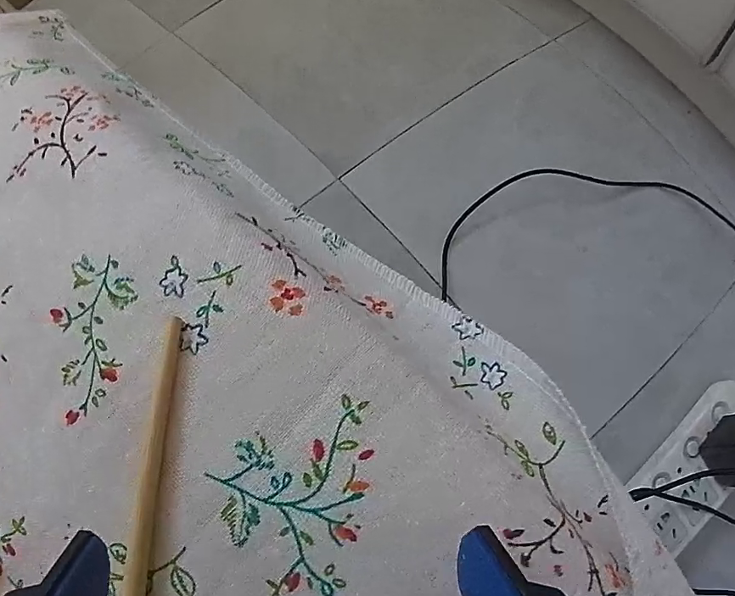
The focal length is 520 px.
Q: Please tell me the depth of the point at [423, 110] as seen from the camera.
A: around 47.1 cm
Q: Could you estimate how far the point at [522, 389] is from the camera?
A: around 16.8 cm
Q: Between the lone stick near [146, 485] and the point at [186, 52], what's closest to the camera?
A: the lone stick near [146, 485]
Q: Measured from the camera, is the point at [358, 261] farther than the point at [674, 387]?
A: no
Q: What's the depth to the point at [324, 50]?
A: around 50.1 cm
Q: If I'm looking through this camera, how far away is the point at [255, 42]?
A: around 51.1 cm
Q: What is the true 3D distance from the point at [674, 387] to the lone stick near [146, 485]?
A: around 41.6 cm
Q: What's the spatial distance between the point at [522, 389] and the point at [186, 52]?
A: around 52.4 cm
